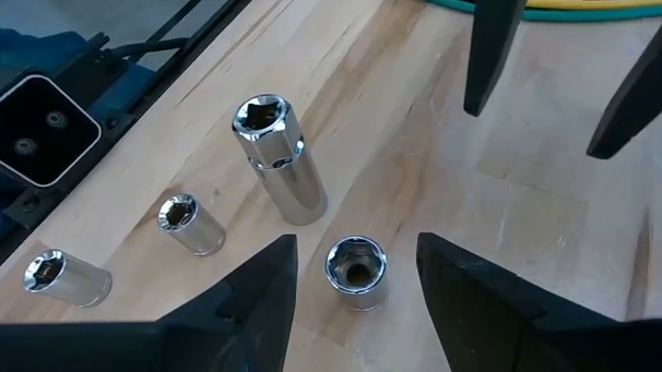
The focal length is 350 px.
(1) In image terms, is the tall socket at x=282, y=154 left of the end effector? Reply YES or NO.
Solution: YES
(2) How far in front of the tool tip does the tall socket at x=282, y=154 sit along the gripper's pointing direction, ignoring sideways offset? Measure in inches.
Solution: 0.7 inches
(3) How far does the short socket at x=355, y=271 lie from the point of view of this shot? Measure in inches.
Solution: 4.7 inches
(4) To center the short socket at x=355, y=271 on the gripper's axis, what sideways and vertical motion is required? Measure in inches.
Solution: 0.0 inches to the left, 0.5 inches down
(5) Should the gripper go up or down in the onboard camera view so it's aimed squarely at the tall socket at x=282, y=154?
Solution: Up
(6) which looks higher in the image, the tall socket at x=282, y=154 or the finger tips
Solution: The tall socket at x=282, y=154
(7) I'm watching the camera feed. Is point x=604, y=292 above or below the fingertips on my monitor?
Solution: Below
